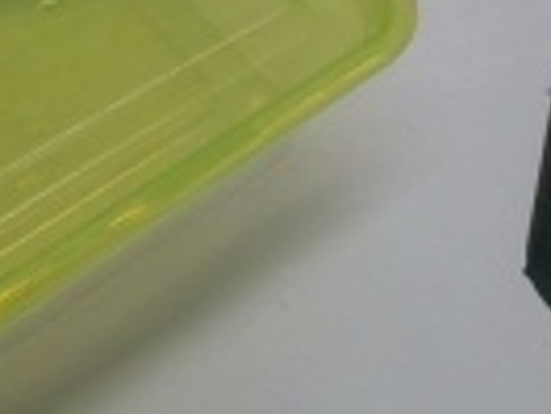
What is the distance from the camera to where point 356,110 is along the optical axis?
0.255 metres

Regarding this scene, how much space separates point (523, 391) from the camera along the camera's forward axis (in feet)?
0.740

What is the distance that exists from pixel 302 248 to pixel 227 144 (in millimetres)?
58

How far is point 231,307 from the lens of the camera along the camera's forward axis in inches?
8.45

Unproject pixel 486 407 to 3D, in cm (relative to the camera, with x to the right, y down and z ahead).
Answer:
(4.8, 4.7, 22.1)

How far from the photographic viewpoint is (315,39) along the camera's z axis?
202 mm

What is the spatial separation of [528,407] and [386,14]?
0.323ft

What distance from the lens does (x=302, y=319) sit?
0.218m

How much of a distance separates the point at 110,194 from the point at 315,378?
7.3 centimetres

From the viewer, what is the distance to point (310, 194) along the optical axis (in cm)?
23.6

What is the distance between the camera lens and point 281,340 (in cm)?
21.4

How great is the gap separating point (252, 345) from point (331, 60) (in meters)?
0.067

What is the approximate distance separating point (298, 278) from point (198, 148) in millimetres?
60

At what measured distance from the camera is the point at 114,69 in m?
0.184

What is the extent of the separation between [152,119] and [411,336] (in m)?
0.087

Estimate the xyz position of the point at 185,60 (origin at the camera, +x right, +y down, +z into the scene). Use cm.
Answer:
(-1.9, -3.1, 18.9)

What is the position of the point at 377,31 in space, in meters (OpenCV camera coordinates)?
(0.023, -0.040, 0.206)

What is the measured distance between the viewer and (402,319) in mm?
226
